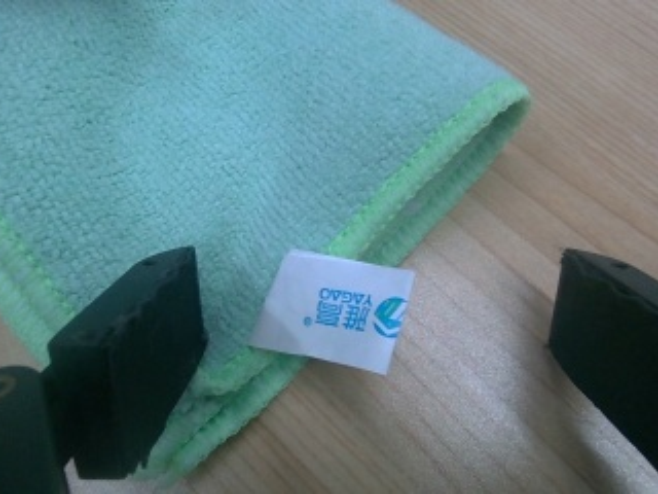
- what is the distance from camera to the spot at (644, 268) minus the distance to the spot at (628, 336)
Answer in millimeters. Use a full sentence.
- The spot at (644, 268) is more remote from the camera than the spot at (628, 336) by 38 mm.
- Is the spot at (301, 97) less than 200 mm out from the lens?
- yes
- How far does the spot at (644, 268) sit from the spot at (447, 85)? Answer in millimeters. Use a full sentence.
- A string stretched from the spot at (447, 85) to the spot at (644, 268) would measure 65 mm.
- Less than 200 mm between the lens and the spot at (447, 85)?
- yes
